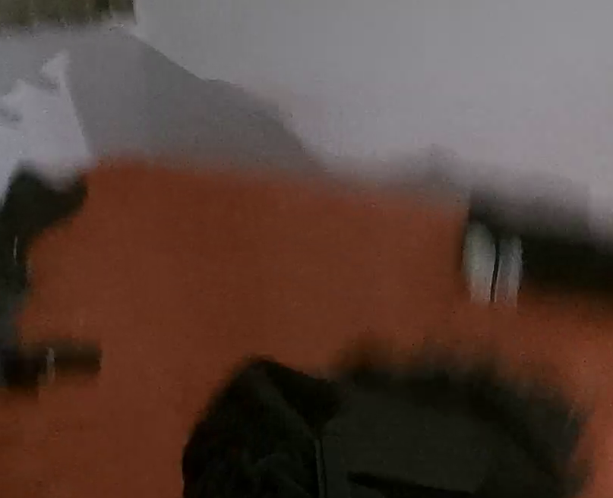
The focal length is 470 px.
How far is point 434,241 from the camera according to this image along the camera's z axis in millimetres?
796

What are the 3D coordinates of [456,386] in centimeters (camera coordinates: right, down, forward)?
(15.7, 13.9, 45.6)

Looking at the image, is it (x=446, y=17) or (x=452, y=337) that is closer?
(x=452, y=337)

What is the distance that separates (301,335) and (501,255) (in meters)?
0.34

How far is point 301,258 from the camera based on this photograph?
74.8cm

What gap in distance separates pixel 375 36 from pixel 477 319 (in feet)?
2.51

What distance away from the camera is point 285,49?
45.60 inches

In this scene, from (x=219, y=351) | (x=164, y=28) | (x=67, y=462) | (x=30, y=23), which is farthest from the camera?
(x=164, y=28)

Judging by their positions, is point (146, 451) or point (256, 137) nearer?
point (146, 451)

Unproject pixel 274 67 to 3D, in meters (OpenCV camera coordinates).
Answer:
(-0.083, -0.489, 1.189)

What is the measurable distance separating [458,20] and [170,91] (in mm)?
839

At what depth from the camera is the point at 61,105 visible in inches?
43.89

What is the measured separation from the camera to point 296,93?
1.19 metres

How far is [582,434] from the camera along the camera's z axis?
414 millimetres

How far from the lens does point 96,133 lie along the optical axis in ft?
4.08

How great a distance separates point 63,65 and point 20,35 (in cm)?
16.7

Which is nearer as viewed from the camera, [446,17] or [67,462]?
[67,462]

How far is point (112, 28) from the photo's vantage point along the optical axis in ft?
3.95

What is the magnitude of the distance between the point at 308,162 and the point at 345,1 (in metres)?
0.45

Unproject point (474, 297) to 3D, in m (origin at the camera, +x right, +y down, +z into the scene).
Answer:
(0.242, 0.064, 0.647)

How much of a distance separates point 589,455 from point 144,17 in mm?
1512

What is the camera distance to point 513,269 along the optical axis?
2.169ft

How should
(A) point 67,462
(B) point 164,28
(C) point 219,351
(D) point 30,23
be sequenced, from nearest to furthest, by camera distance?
1. (A) point 67,462
2. (C) point 219,351
3. (D) point 30,23
4. (B) point 164,28
